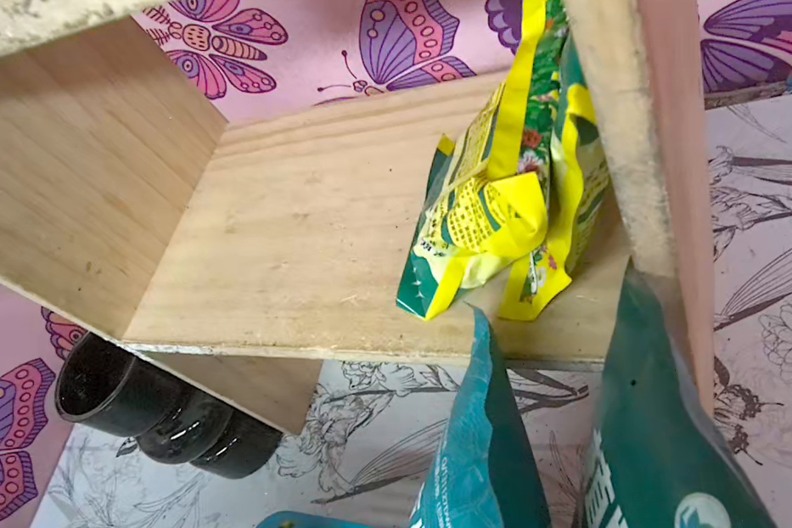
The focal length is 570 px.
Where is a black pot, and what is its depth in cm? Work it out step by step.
Location: (116, 394)
Endpoints: (63, 367), (163, 420)
Span in pixels = √((163 − 63)² + (420 − 367)²) = 113 px
True span ≈ 9.6 cm
Distance = focal length × true span ÷ span in pixels = 570 × 9.6 ÷ 113 = 48.4 cm
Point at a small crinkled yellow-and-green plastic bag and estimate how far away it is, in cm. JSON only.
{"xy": [484, 221], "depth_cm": 22.9}
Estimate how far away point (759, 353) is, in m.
0.447
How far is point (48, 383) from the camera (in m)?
0.773
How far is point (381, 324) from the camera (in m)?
0.325
